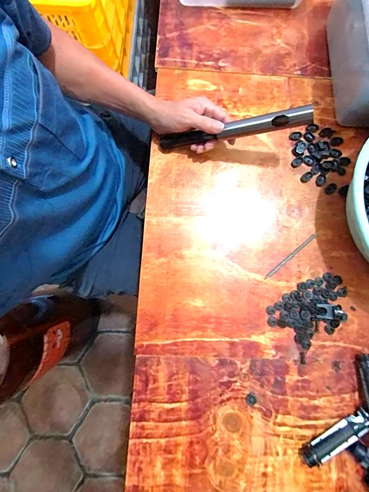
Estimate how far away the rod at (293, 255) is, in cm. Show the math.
Edge pixels: (265, 279), (316, 233)
Physical size ≈ 11.4 cm
Size in the image = √((316 − 265)² + (279 − 233)²) = 69 px
Focal length ≈ 270 px
Distance from the camera = focal length × physical size / size in the image = 270 × 11.4 / 69 = 44.6 cm
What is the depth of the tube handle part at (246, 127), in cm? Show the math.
Edge pixels: (159, 145), (314, 114)
Physical size ≈ 24.4 cm
Size in the image = √((314 − 159)² + (145 − 114)²) = 158 px
Distance from the camera = focal length × physical size / size in the image = 270 × 24.4 / 158 = 41.7 cm
